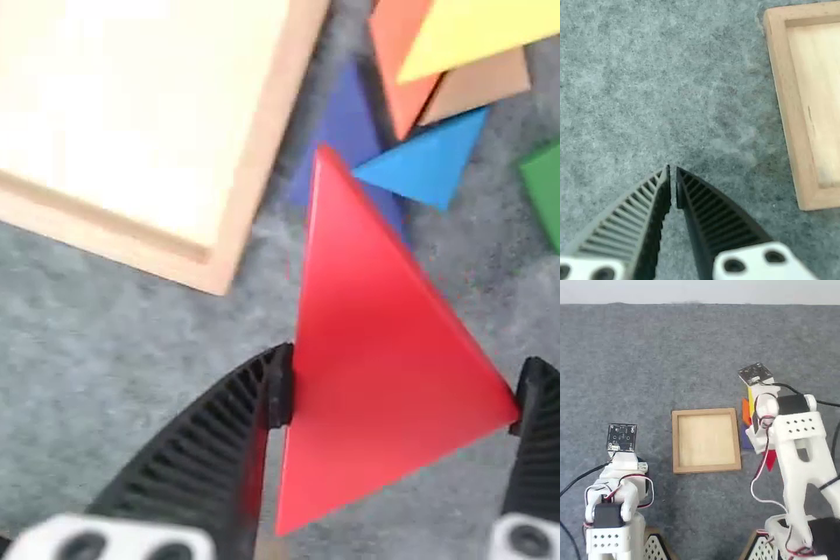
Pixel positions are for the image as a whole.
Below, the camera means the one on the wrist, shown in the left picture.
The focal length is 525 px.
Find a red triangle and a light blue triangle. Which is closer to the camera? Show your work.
Red triangle: pixel (381, 361), depth ≈ 11.2 cm
Light blue triangle: pixel (428, 164), depth ≈ 16.1 cm
Depths: 11.2 < 16.1
Answer: red triangle
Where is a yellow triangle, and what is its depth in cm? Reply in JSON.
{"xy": [498, 22], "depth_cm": 14.1}
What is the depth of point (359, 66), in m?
0.161
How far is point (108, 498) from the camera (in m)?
0.079
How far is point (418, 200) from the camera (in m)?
0.164
